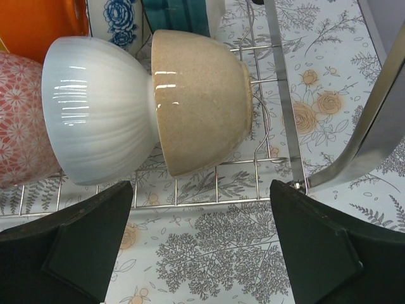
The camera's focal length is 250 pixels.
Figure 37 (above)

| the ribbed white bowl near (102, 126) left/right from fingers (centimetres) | left 6.3 |
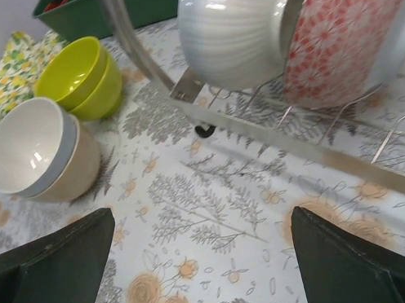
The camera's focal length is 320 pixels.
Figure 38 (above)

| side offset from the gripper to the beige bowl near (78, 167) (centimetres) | left 14.3 |
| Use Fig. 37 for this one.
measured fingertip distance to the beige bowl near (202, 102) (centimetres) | 5.2 |
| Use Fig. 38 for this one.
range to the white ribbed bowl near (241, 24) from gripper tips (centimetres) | 13.8 |
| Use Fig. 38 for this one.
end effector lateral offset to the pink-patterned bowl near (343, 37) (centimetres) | right 7.5 |
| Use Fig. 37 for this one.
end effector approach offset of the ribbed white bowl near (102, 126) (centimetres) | 3.4 |
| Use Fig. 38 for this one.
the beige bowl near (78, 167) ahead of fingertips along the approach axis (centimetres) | 15.8 |
